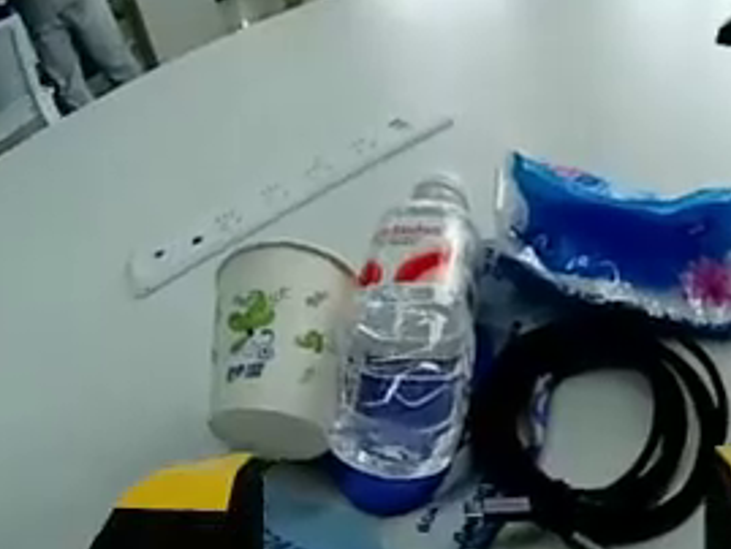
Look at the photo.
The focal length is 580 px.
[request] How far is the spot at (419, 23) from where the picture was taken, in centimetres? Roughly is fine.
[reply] The distance from the camera to the spot at (419, 23) comes out to 70 cm.
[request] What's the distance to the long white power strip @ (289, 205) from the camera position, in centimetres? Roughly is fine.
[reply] The depth of the long white power strip @ (289, 205) is 44 cm.
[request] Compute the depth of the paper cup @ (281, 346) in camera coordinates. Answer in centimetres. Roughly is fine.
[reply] The range from the camera to the paper cup @ (281, 346) is 23 cm.
